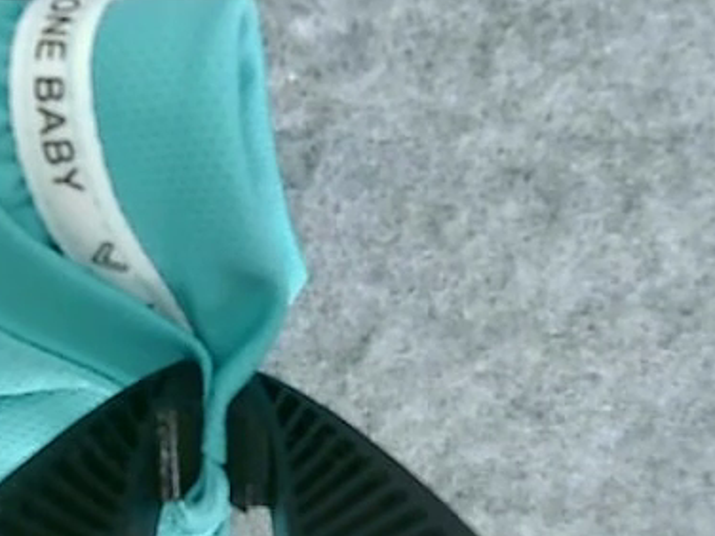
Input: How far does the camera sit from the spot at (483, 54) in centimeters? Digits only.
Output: 12.8
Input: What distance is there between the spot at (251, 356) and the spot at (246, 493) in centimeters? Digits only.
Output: 1.9
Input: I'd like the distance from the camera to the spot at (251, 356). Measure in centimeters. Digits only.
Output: 12.3
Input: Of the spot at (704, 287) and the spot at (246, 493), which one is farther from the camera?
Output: spot at (704, 287)
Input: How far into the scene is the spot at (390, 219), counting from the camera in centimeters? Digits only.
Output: 13.5
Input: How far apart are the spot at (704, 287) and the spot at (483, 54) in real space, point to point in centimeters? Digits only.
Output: 5.2
